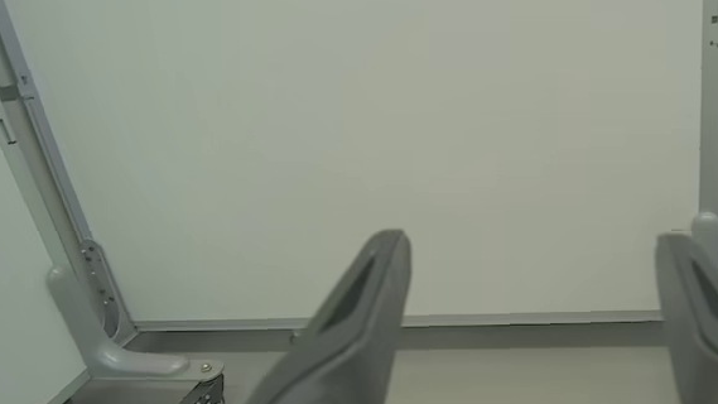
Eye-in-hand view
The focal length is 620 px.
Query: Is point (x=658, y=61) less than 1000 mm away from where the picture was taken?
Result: Yes
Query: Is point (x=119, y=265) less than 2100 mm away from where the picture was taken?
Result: Yes
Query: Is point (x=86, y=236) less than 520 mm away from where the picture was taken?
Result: No
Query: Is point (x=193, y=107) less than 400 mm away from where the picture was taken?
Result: No
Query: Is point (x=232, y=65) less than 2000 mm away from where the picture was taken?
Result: Yes
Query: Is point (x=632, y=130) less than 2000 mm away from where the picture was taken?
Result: Yes
